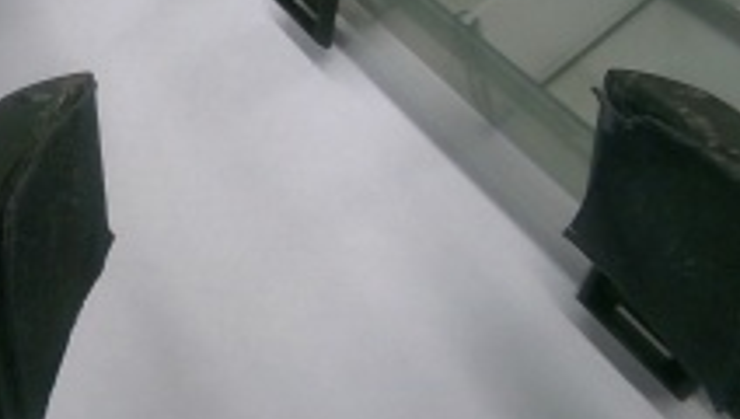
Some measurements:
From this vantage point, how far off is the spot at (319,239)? 187 millimetres
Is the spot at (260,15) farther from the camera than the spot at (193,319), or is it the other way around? the spot at (260,15)
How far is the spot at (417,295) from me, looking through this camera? 175 millimetres
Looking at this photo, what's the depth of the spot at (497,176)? 182 millimetres
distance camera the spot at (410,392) 167 millimetres
